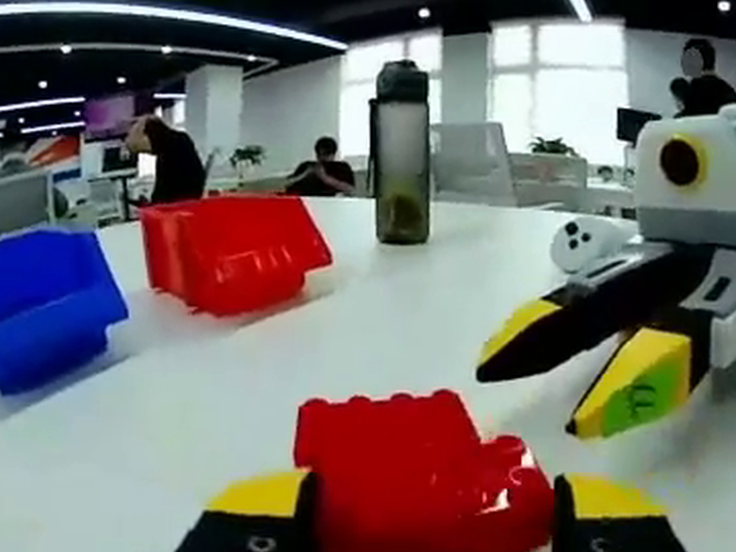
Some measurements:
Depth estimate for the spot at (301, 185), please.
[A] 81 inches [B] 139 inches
B

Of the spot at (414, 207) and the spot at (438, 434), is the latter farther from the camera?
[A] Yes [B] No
B

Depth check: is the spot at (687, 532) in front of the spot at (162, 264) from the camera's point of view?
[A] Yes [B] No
A

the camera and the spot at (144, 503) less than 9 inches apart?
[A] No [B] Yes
B

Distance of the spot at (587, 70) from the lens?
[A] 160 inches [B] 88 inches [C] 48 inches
A

